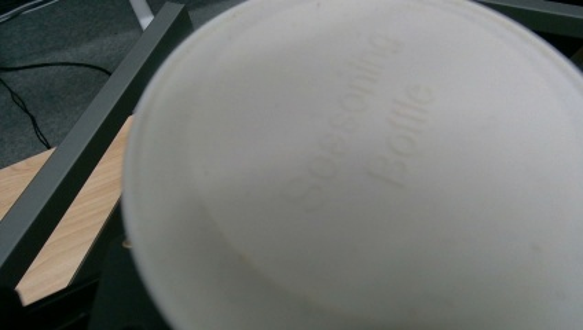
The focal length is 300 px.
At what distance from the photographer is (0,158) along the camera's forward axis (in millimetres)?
1256

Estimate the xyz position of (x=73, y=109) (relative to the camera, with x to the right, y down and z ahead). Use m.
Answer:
(-1.025, -0.263, 1.391)

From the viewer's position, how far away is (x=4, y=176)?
1.335 feet

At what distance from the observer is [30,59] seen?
4.984 ft

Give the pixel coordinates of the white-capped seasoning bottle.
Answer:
[371, 171]

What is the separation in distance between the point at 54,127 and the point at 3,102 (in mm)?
303

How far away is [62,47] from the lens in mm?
1570

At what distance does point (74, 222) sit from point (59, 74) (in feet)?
5.152

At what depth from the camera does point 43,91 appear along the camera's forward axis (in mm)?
1431

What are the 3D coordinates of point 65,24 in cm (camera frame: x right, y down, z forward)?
(-126.5, -79.0, 165.4)

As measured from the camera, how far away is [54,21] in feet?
5.440

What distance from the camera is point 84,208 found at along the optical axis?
0.331 m

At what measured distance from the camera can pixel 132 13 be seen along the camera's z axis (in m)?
1.714

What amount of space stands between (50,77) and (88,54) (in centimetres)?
21.6
